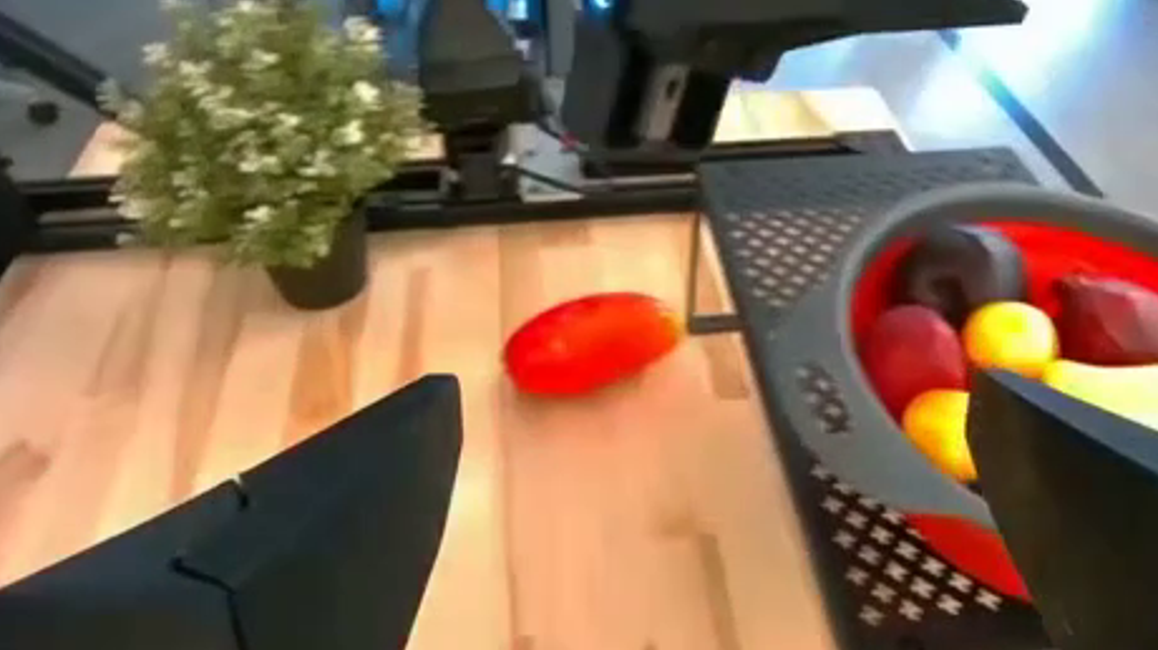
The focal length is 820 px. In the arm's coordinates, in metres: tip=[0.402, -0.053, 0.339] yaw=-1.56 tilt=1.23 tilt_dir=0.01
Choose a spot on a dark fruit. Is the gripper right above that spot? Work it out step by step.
Dark fruit: at (957, 273)
Spot straight below the gripper: below the picture
Gap right in the picture ≈ 0.110 m
Gap up in the picture ≈ 0.176 m
Picture right, in the arm's axes = (cos(yaw), sin(yaw)) = (cos(-1.56), sin(-1.56)) = (0.011, -1.000)
Picture up, in the arm's axes = (-sin(yaw), cos(yaw)) = (1.000, 0.011)
Move = gap right × picture right + gap up × picture up = 0.110 × (0.011, -1.000) + 0.176 × (1.000, 0.011) = (0.177, -0.108) m
Goal = tip + move = (0.402, -0.053) + (0.177, -0.108) = (0.579, -0.161) m
Distance to move = √(0.177² + (-0.108)²) = 0.207 m
Lined up (within 0.02 m)? 0.207 ≥ 0.02, so no
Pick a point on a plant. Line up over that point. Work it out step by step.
Plant: at (275, 127)
Spot straight below the gripper: below the picture
Gap right in the picture ≈ -0.224 m
Gap up in the picture ≈ 0.334 m
Picture right, in the arm's axes = (cos(yaw), sin(yaw)) = (cos(-1.56), sin(-1.56)) = (0.011, -1.000)
Picture up, in the arm's axes = (-sin(yaw), cos(yaw)) = (1.000, 0.011)
Move = gap right × picture right + gap up × picture up = -0.224 × (0.011, -1.000) + 0.334 × (1.000, 0.011) = (0.332, 0.228) m
Goal = tip + move = (0.402, -0.053) + (0.332, 0.228) = (0.734, 0.175) m
Distance to move = √(0.332² + 0.228²) = 0.403 m
Lined up before the move (within 0.02 m)? 0.403 ≥ 0.02, so no
